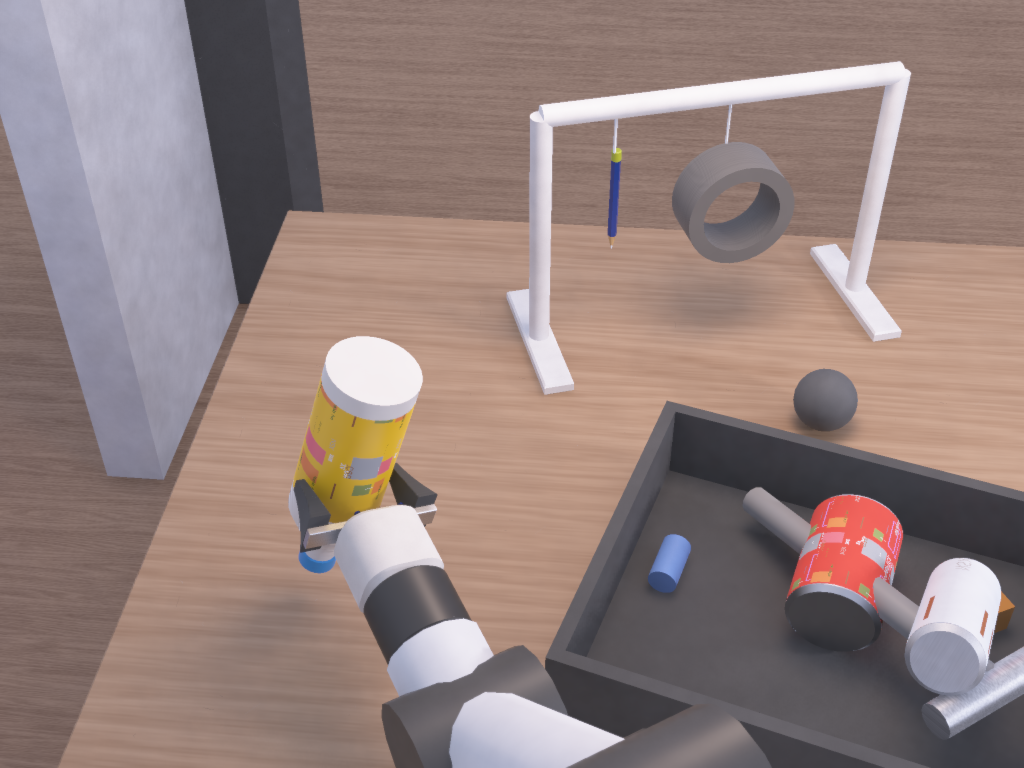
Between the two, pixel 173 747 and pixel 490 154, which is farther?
pixel 490 154

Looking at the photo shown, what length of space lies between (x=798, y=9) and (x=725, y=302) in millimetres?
2303

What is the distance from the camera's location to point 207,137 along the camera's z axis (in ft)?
7.220

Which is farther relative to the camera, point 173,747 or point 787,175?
point 787,175

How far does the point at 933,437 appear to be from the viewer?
120.5cm

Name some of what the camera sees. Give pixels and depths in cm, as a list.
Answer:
- ball (825, 400): 117.3 cm
- can (954, 627): 86.4 cm

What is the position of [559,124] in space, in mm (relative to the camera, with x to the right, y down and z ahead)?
(42, -231, 1143)

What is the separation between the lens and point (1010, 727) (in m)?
0.961

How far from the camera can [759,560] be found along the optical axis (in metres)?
1.087

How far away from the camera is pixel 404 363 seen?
0.912m

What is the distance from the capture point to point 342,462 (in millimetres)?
912

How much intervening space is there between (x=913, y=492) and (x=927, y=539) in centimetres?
5.4

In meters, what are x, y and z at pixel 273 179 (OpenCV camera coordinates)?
(-0.418, -0.358, 2.250)

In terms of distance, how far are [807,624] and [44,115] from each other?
3.889ft

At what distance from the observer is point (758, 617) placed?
104.1cm

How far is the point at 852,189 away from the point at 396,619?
2.125 meters

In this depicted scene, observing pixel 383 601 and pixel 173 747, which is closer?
pixel 383 601

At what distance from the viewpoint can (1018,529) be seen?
105.8 cm
